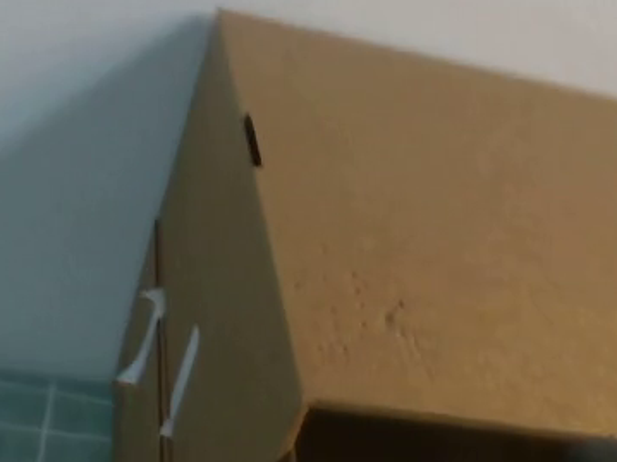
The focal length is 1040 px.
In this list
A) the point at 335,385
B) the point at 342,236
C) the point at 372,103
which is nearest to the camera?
the point at 335,385

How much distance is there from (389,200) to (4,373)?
41.3cm

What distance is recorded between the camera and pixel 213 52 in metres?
0.58

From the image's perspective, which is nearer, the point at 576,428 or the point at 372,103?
the point at 576,428

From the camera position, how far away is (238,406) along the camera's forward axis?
365mm

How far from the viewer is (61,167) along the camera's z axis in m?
0.65

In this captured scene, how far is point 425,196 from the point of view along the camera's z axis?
0.45m

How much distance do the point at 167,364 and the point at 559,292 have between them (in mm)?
206

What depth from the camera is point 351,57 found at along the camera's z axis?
0.59 meters

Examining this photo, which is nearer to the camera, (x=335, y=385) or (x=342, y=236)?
(x=335, y=385)

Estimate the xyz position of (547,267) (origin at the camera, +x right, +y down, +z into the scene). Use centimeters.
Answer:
(9.4, 1.4, 41.7)

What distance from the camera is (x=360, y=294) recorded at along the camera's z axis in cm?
35.8

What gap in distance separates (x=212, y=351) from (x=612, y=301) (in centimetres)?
15.8

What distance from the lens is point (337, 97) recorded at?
0.53 meters

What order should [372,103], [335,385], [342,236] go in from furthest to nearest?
[372,103], [342,236], [335,385]

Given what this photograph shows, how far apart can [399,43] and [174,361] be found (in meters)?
0.24

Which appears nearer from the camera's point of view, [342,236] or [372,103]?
[342,236]

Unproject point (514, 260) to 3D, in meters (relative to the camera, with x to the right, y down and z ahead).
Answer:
(0.080, 0.012, 0.414)

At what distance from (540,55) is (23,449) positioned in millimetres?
413

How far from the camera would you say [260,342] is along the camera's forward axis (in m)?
0.35

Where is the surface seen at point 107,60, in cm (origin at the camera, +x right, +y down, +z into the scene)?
(-11.7, -9.9, 61.0)

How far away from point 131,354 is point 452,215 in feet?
1.00

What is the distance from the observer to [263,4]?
0.60 m
